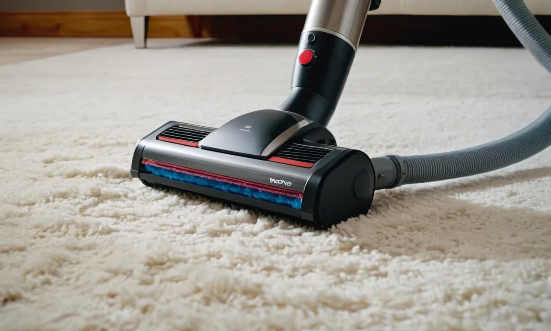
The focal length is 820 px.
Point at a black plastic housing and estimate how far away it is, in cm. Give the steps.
Position in the image: (311, 178)
Opposite edges: (135, 150), (373, 191)
Span in pixels = sqrt((373 - 135)**2 + (191 - 150)**2) = 242 px
Physical span ~ 28.2 cm
Depth = focal length * physical span / span in pixels = 820 * 28.2 / 242 = 95.6 cm
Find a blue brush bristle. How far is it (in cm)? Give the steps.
Position in the image: (224, 186)
Opposite edges: (143, 167), (301, 204)
Span in pixels = sqrt((301 - 143)**2 + (204 - 167)**2) = 162 px
Physical span ~ 19.5 cm
Depth = focal length * physical span / span in pixels = 820 * 19.5 / 162 = 98.7 cm
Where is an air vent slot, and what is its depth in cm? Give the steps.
Position in the image: (303, 153)
Opposite edges: (277, 153), (328, 153)
Span in pixels = 328 - 277 = 51 px
Physical span ~ 5.9 cm
Depth = focal length * physical span / span in pixels = 820 * 5.9 / 51 = 94.9 cm
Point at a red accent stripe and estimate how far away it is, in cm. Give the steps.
Position in the image: (223, 178)
Opposite edges: (141, 160), (301, 196)
Span in pixels = sqrt((301 - 141)**2 + (196 - 160)**2) = 164 px
Physical span ~ 19.6 cm
Depth = focal length * physical span / span in pixels = 820 * 19.6 / 164 = 98.0 cm
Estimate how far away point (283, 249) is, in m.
0.894
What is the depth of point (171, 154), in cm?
102.8
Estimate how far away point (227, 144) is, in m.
0.996
